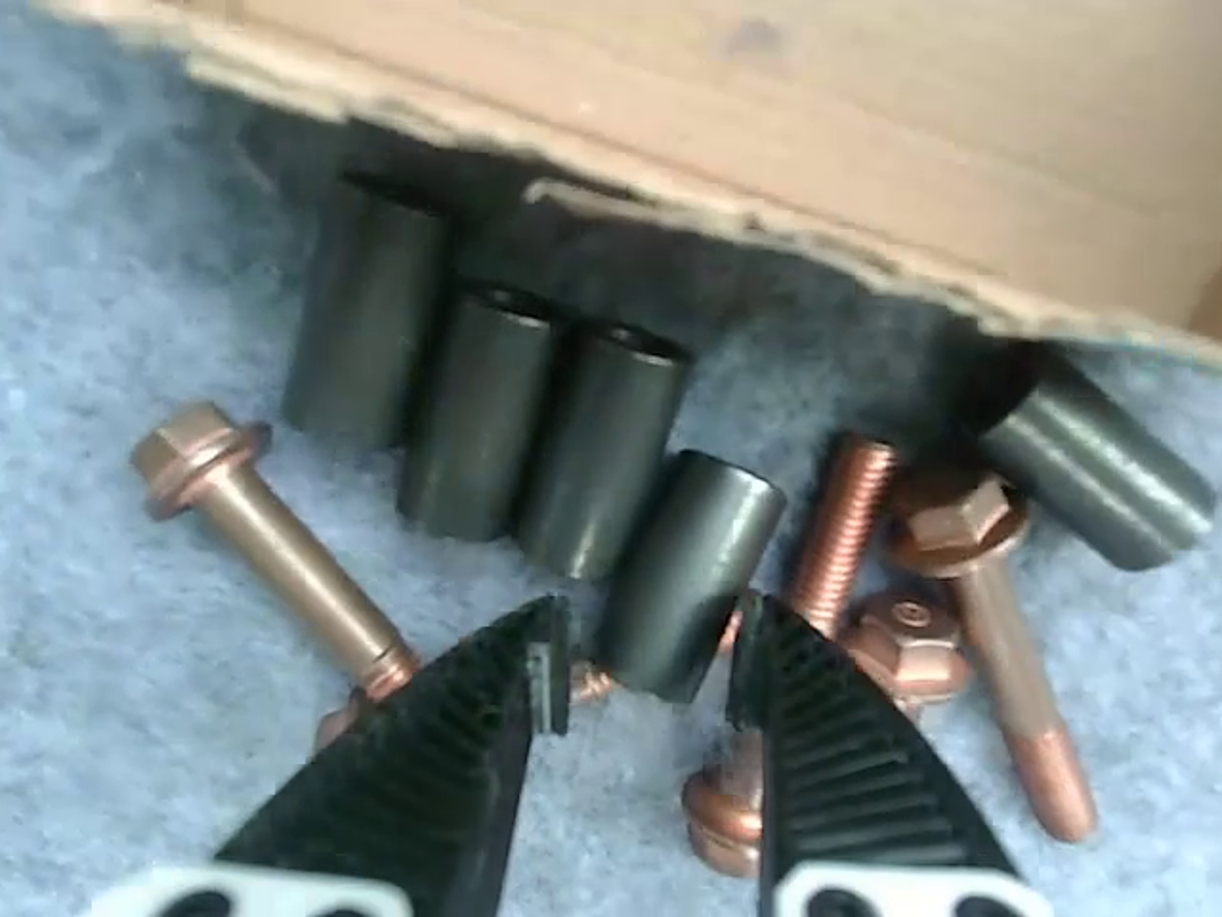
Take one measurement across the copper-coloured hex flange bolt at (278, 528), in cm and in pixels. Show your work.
Actual span ≈ 4.3 cm
Endpoints: (158, 428), (390, 621)
Span in the image = √((390 − 158)² + (621 − 428)²) = 302 px
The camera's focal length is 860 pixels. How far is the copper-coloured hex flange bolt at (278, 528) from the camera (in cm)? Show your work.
Depth = focal length × actual span ÷ span in the image = 860 × 4.3 ÷ 302 = 12.2 cm
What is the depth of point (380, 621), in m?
0.13
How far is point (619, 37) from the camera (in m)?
0.11
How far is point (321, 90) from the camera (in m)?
0.07
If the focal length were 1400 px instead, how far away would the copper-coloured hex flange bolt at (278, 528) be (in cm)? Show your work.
Depth = focal length × actual span ÷ span in the image = 1400 × 4.3 ÷ 302 = 19.9 cm
